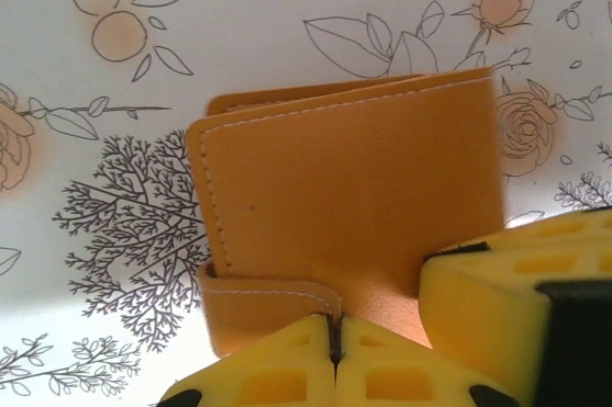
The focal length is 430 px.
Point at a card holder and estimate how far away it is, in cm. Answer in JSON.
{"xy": [331, 185], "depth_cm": 9.2}
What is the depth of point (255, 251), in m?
0.091
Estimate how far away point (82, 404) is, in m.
0.115
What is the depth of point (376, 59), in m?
0.118
